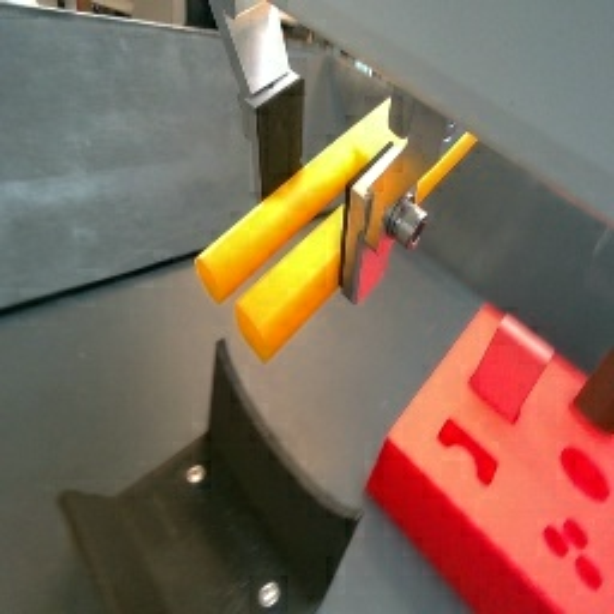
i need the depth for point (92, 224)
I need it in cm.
35.8 cm.
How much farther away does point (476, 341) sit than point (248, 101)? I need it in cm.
24.8 cm.
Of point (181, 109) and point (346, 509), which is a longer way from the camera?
Point (181, 109).
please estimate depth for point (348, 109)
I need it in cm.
64.1 cm.
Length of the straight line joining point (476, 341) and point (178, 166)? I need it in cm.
35.1 cm.
